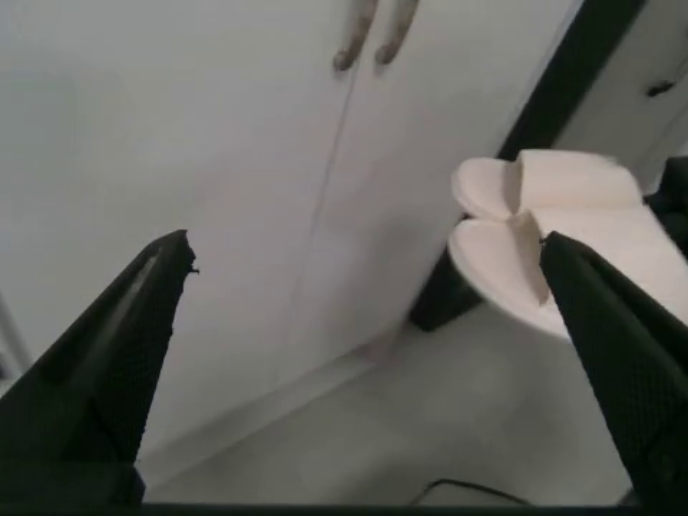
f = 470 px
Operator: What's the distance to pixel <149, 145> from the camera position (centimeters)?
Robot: 17.9 cm
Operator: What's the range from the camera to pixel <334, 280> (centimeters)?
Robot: 35.2 cm
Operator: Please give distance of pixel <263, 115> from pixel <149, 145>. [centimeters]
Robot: 5.4 cm
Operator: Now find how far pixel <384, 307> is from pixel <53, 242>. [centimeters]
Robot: 32.9 cm
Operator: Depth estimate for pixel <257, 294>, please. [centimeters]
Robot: 29.3 cm
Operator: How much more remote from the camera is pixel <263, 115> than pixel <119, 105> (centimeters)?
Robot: 4.8 cm
